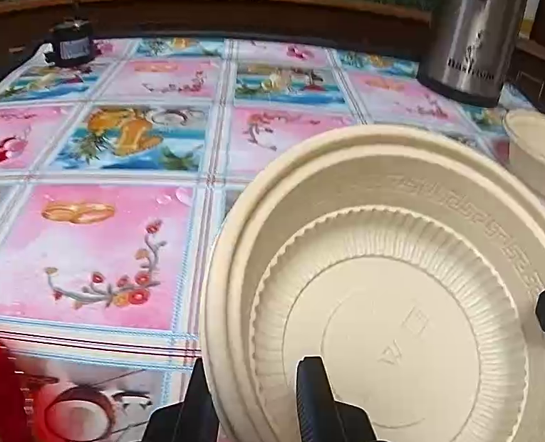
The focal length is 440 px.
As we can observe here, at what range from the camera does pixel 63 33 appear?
19.67 inches

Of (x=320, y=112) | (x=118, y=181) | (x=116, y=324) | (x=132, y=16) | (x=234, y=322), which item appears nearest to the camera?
(x=234, y=322)

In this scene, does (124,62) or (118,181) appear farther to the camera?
(124,62)

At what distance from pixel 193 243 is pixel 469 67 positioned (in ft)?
1.520

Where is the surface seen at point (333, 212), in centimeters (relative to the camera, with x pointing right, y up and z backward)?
(2.3, 0.3, -16.3)

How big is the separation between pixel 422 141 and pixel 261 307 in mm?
86

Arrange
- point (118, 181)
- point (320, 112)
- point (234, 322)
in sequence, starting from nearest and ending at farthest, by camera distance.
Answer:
point (234, 322) → point (118, 181) → point (320, 112)

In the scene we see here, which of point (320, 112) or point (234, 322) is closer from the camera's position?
point (234, 322)

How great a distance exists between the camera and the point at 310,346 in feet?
0.492

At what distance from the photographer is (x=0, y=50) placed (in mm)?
1170

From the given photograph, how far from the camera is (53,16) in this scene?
1.136 meters

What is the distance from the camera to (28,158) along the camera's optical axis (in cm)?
33.6

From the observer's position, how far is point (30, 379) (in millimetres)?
181

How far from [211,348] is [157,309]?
0.132 meters

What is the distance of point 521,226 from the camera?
6.18 inches

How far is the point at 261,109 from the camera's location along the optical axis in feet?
1.440

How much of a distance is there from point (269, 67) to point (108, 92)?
0.695ft

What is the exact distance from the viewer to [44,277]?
23.5 centimetres

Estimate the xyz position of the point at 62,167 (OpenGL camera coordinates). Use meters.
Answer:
(-0.169, 0.046, -0.326)

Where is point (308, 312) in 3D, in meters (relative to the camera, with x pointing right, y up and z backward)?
(0.013, -0.033, -0.155)

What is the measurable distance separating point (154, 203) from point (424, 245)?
0.192 m

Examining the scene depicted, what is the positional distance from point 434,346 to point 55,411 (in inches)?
6.67

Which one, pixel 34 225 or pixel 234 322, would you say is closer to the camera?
pixel 234 322
